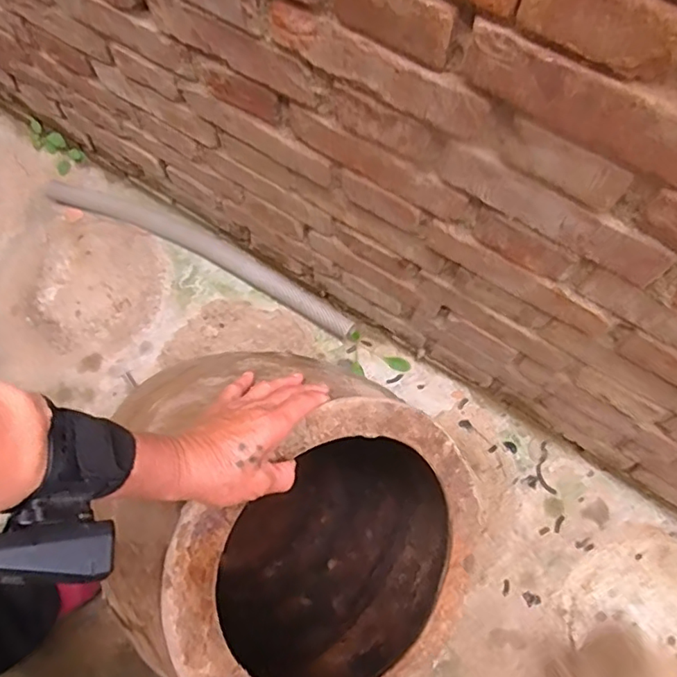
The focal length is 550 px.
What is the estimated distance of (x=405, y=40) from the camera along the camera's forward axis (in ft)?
1.512

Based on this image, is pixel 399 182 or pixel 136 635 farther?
pixel 399 182

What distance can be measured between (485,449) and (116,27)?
81.6 centimetres

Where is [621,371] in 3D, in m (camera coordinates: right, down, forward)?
(0.337, 0.039, 0.662)

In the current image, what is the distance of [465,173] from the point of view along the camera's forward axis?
54.7cm

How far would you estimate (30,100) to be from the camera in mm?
1086

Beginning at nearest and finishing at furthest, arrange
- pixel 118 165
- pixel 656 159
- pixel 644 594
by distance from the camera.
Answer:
pixel 656 159 < pixel 644 594 < pixel 118 165

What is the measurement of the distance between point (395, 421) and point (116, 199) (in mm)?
868

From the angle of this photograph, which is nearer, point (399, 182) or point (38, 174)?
point (399, 182)

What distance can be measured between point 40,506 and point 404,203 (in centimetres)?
48.5

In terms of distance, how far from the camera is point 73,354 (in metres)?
1.026

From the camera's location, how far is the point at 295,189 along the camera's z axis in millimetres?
768

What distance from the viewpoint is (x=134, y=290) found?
3.540ft

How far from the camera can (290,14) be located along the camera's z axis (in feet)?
1.671

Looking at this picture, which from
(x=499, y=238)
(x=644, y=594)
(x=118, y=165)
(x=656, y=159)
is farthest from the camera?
(x=118, y=165)

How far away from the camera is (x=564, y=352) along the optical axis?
0.698 metres

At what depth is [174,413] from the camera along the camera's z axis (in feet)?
1.621

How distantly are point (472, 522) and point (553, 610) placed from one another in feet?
1.494

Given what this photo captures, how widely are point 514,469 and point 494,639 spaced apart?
259 millimetres

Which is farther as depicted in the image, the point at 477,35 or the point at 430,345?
the point at 430,345

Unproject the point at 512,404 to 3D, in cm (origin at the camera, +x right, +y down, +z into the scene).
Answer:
(28.8, 10.8, 91.7)

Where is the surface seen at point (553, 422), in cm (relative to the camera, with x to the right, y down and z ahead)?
(33.5, 13.2, 86.6)

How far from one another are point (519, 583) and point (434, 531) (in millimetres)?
362
